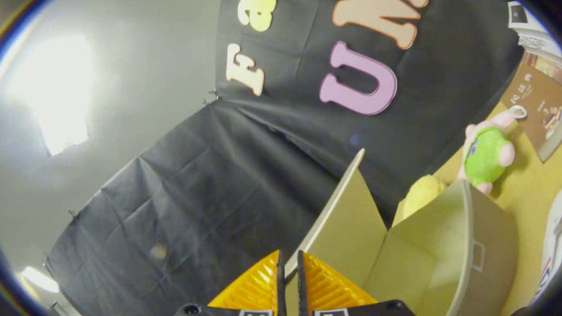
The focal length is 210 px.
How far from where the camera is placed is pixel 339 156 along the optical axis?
111.1 cm

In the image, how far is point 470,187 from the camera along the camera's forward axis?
0.20 metres

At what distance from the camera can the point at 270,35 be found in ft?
3.07

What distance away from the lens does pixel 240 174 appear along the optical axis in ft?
3.63

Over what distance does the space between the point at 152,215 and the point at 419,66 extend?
142.7 centimetres

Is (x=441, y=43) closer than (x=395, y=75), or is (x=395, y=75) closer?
(x=441, y=43)

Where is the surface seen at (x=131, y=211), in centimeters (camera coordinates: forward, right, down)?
(92.3, -84.0, 32.5)

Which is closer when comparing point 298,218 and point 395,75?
point 395,75

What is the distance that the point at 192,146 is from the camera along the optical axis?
1.24m

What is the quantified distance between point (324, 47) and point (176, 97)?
4.114ft

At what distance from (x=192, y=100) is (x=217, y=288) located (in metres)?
1.56

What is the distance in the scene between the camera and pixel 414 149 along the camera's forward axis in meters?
0.78

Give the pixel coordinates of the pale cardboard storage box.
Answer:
[455, 265]

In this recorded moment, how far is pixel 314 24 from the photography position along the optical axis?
0.74 meters

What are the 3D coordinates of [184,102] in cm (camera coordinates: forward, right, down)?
(156.8, -80.3, -53.2)

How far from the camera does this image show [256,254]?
81.8 cm

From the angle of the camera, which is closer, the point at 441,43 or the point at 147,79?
the point at 441,43

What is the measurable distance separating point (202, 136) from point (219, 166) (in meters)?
0.32
